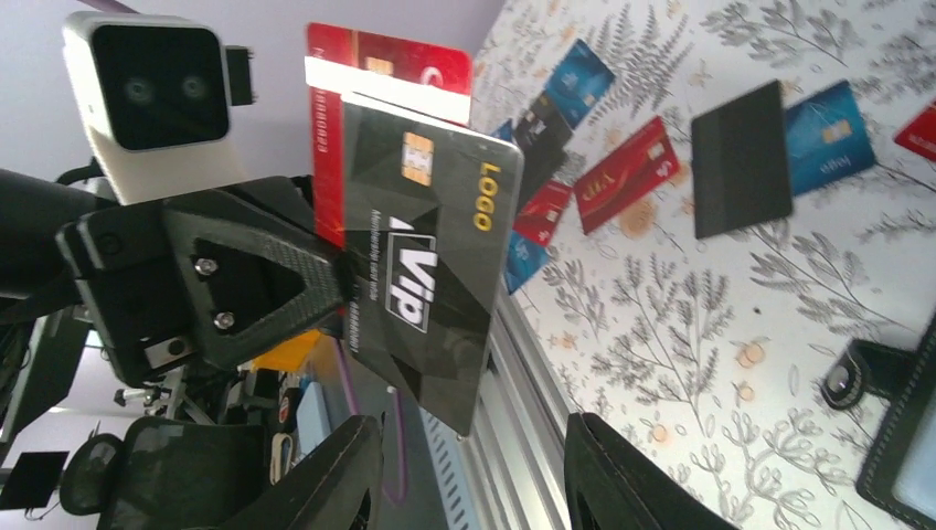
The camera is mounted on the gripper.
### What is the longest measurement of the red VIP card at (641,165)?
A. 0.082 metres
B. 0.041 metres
A. 0.082 metres

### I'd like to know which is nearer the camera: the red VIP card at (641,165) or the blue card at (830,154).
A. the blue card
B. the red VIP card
A. the blue card

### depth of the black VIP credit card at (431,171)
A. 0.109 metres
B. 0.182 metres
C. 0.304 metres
A. 0.109 metres

